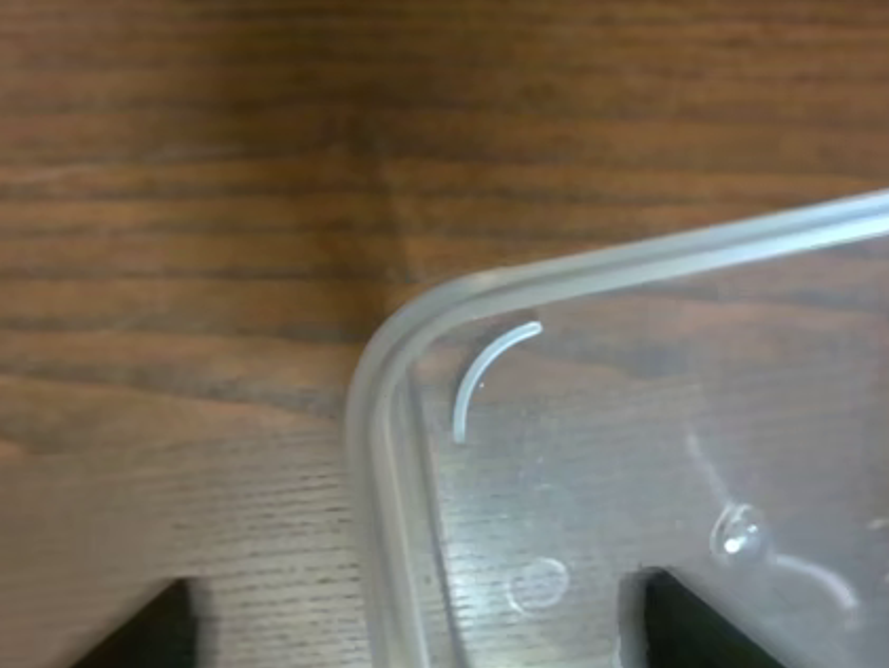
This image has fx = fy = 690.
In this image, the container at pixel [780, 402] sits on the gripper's right.
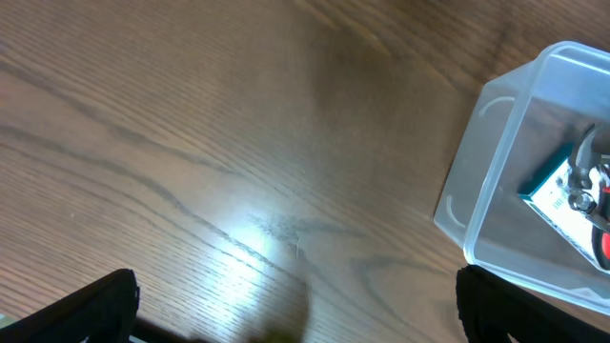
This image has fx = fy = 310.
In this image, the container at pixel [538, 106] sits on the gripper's right.
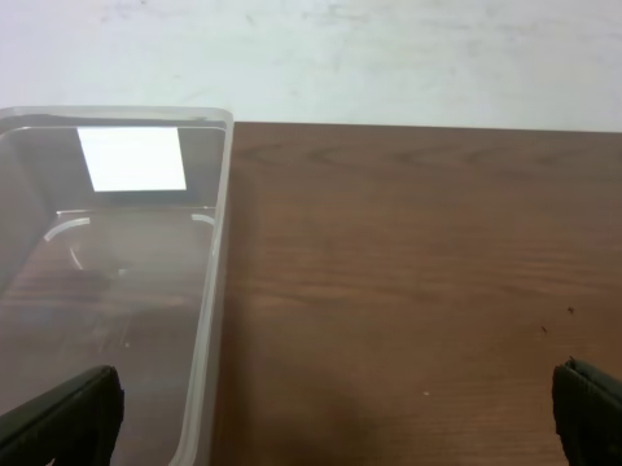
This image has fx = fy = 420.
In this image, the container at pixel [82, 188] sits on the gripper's left.
